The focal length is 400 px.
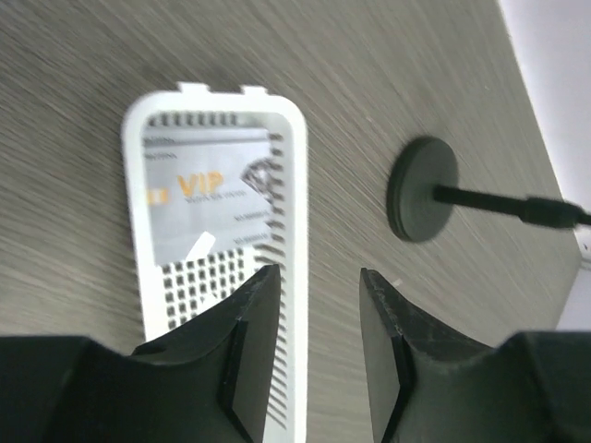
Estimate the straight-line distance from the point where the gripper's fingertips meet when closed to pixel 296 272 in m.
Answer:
0.122

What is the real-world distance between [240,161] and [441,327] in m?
0.191

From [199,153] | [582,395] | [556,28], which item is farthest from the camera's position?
[556,28]

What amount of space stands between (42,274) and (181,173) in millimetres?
87

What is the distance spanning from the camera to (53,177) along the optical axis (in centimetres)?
20.7

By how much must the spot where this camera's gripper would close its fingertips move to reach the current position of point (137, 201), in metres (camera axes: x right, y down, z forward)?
(-0.082, -0.028, 0.044)

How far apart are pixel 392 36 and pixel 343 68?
66 mm

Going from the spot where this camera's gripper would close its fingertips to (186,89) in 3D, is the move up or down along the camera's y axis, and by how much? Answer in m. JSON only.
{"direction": "up", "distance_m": 0.083}

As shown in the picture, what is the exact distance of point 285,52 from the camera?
27.5 cm

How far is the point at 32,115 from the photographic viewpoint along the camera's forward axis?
0.644 ft

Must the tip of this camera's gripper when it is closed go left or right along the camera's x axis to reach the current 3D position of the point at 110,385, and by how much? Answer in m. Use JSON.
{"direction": "left", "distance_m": 0.026}

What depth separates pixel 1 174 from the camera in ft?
0.637

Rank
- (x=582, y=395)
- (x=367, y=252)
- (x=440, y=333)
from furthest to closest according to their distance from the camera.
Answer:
(x=367, y=252) → (x=440, y=333) → (x=582, y=395)

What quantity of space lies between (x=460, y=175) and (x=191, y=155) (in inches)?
13.29

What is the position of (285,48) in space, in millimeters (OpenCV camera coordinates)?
(-6, -118, 274)

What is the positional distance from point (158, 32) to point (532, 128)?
0.537 m

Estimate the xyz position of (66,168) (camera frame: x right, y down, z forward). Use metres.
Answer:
(-0.115, -0.027, 0.210)

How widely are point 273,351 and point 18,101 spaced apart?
0.547ft

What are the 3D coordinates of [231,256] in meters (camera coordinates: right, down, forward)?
(-0.043, 0.024, 0.279)

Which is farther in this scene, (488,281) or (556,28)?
(488,281)

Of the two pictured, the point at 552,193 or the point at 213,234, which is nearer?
the point at 213,234

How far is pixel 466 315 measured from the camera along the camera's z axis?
54.5 centimetres

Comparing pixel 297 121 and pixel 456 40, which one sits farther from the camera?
pixel 456 40

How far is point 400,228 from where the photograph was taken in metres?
0.382

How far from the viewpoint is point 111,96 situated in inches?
8.46

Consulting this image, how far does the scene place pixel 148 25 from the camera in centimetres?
21.8

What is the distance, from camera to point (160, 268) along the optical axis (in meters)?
0.247
